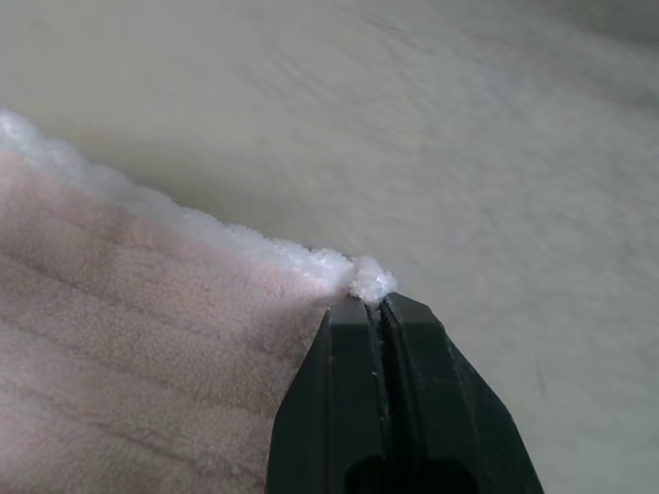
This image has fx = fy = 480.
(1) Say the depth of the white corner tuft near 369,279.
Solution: 10cm.
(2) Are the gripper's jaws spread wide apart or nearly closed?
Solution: Nearly closed
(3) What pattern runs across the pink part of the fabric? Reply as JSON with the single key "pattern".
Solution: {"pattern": "parallel lines"}
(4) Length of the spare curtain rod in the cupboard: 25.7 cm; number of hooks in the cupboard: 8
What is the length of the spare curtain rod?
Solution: The spare curtain rod is 25.7 cm long.
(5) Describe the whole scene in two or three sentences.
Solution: A soft pink cloth with a fluffy white edge lies on the left side of a plain, pale greyish surface. A dark gripper reaches in from the bottom of the view, with its tips at the cloth's white corner.
